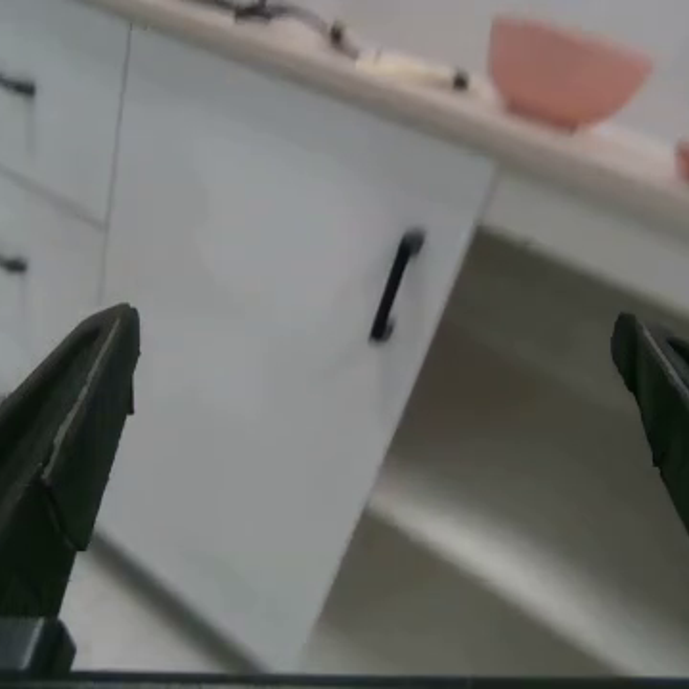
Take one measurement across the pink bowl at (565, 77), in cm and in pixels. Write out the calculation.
Physical size ≈ 12.5 cm
Edges: (490, 58), (633, 95)
Size in pixels = √((633 − 490)² + (95 − 58)²) = 148 px
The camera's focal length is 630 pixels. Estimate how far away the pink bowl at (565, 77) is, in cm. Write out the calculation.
Distance = focal length × physical size / size in pixels = 630 × 12.5 / 148 = 53.2 cm
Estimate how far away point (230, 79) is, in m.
0.563
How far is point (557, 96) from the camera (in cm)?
52.7
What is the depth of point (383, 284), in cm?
54.7
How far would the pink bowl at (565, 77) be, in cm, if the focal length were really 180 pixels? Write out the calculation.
Distance = focal length × physical size / size in pixels = 180 × 12.5 / 148 = 15.2 cm
